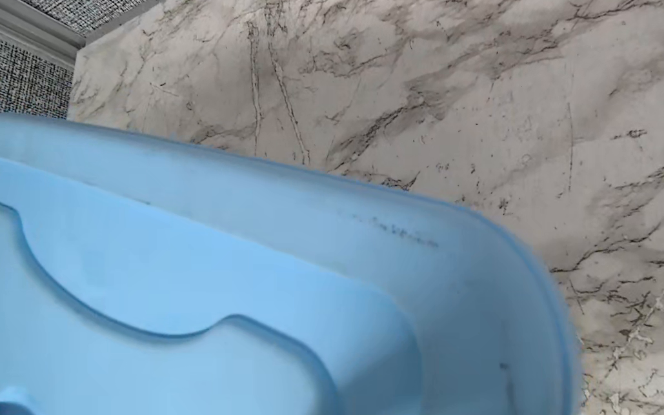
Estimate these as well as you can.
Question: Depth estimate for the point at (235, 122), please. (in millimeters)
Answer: 445

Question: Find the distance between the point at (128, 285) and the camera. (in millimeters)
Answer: 151

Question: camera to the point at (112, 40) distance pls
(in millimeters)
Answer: 634

